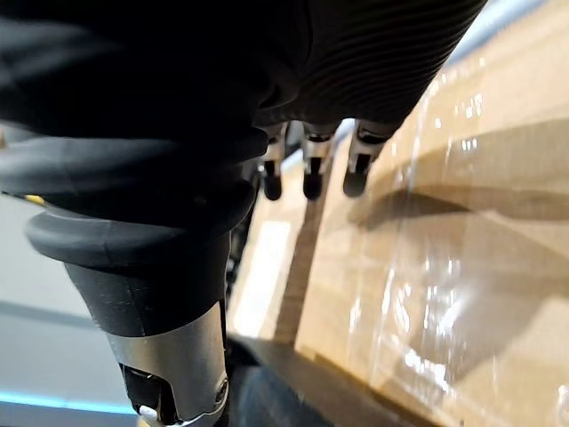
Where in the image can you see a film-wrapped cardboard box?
[427, 268]

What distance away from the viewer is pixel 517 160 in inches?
4.24

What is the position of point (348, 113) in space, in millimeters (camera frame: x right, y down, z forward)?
(23, -36, 86)

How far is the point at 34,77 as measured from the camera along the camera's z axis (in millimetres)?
37

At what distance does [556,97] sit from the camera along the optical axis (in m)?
0.099

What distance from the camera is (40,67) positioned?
0.119 ft

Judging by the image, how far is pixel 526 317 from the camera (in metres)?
0.096

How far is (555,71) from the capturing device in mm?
101

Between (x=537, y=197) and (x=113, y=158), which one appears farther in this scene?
(x=537, y=197)

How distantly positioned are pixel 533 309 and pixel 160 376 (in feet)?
0.415

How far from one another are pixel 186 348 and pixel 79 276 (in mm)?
36

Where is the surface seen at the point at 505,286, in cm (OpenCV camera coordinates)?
(8.8, 2.4, 10.3)

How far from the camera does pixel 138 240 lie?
0.051 meters

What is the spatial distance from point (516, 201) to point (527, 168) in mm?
13

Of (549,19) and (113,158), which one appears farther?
(549,19)

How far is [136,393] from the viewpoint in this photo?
3.28 inches

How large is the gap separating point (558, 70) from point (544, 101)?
12mm

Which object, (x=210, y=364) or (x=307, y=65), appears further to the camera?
(x=210, y=364)
